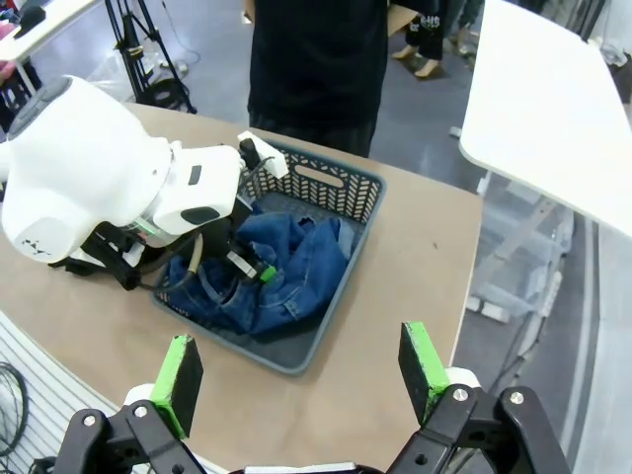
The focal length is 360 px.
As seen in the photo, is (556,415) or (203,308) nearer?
(203,308)

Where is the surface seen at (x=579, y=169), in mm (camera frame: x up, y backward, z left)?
(192, -712, -657)

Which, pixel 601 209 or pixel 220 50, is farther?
pixel 220 50

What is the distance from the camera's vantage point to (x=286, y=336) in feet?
1.710

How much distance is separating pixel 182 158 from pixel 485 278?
122.7 centimetres

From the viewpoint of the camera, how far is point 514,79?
0.876 meters

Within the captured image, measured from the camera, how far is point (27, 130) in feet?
0.620

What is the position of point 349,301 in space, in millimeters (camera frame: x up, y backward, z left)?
(-85, -551, -52)

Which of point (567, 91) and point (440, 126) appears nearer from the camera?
point (567, 91)

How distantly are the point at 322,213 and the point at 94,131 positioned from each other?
0.436 m

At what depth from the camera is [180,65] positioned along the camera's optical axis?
2.275m

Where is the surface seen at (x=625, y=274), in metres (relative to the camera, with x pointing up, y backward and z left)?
(-0.130, -1.243, -1.471)

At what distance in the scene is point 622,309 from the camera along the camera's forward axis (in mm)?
1185

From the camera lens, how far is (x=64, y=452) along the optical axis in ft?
0.222

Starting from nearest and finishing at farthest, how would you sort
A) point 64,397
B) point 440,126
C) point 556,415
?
point 64,397, point 556,415, point 440,126

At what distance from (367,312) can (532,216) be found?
643 mm

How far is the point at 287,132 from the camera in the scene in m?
0.895

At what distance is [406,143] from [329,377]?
1.665 m

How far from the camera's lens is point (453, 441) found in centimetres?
7.7

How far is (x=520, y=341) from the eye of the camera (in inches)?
54.24

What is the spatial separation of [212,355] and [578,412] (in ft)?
5.238

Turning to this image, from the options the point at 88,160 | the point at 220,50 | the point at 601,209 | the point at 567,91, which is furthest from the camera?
the point at 220,50

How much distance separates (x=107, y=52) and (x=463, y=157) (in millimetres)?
2956
